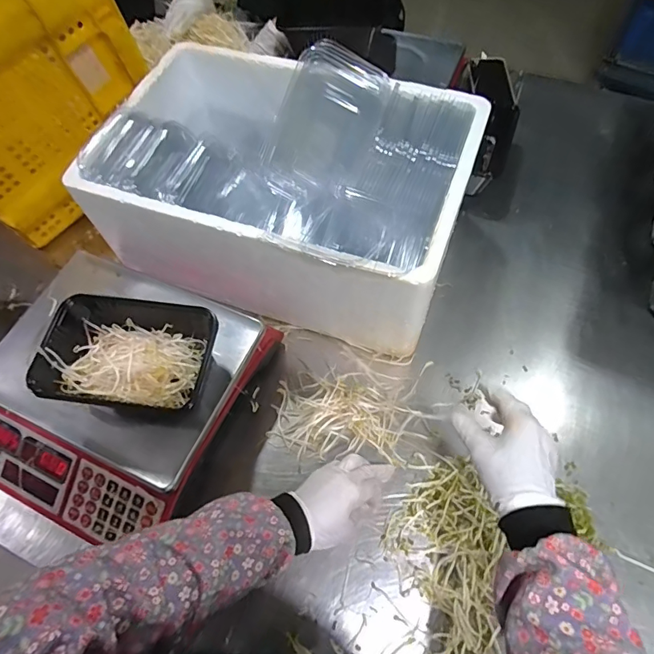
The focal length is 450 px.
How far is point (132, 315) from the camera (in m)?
0.474
